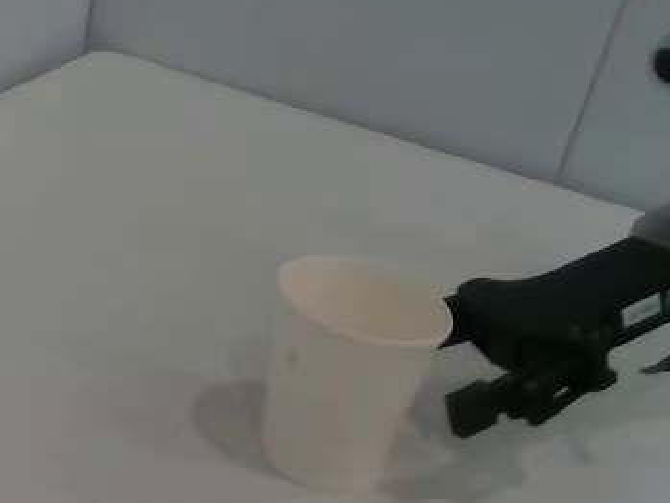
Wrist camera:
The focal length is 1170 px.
Side to side, the width of the translucent whitish plastic cup at (361, 350) is about 6.0cm.
The length of the translucent whitish plastic cup at (361, 350) is about 9.9cm.
